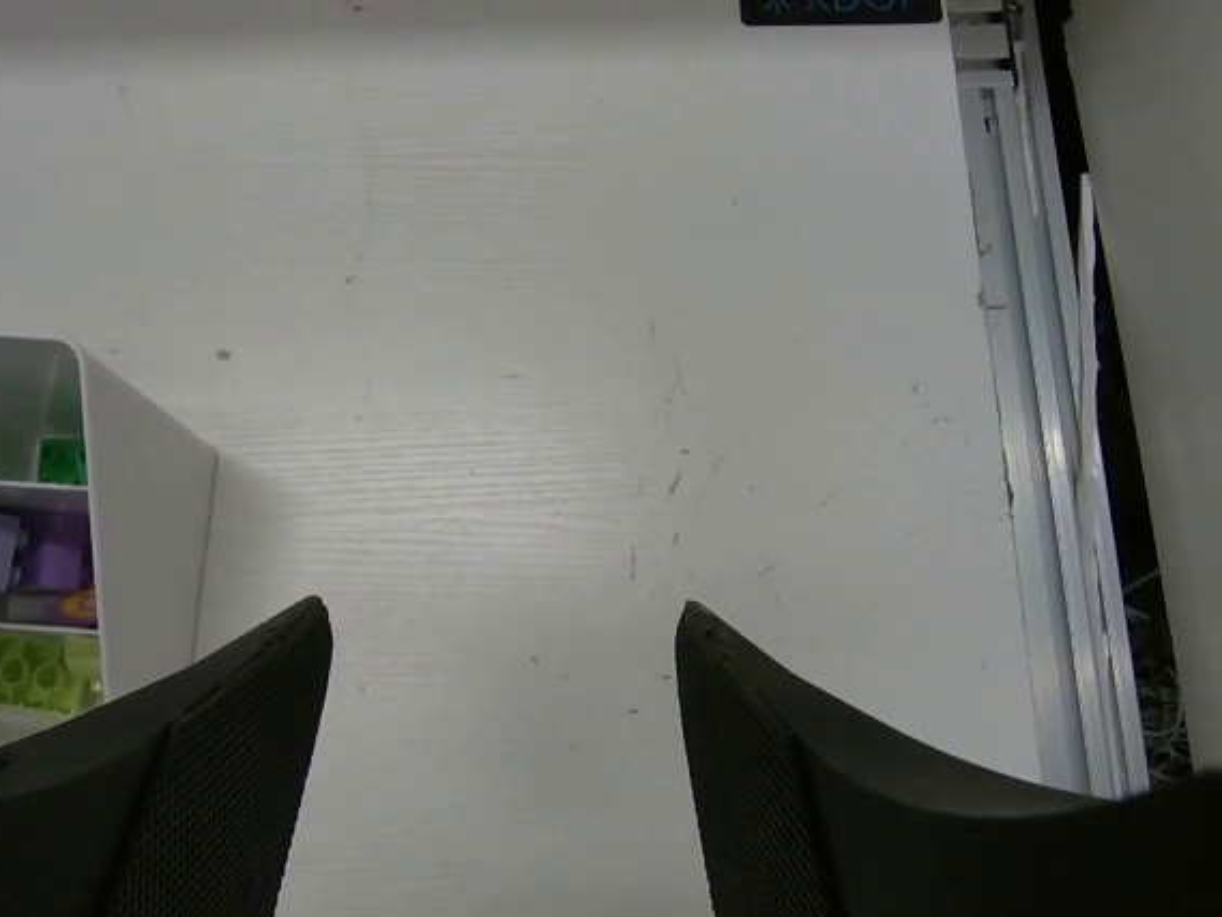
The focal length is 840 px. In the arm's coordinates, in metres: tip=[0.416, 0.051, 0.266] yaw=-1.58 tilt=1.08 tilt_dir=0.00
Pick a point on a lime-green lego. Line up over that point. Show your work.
Lime-green lego: at (22, 671)
Spot straight below the gripper: (526, 664)
Error right in the image ~ -0.226 m
Error up in the image ~ -0.008 m
Image right, in the arm's axes = (cos(yaw), sin(yaw)) = (cos(-1.58), sin(-1.58)) = (-0.009, -1.000)
Image up, in the arm's axes = (-sin(yaw), cos(yaw)) = (1.000, -0.009)
Move = error right * image right + error up * image up = -0.226 * (-0.009, -1.000) + (-0.008) * (1.000, -0.009) = (-0.006, 0.226) m
Goal = tip + move = (0.416, 0.051) + (-0.006, 0.226) = (0.410, 0.277) m
Distance to move = sqrt((-0.006)**2 + 0.226**2) = 0.226 m
Lined up before moving (within 0.02 m)? 0.226 >= 0.02, so no
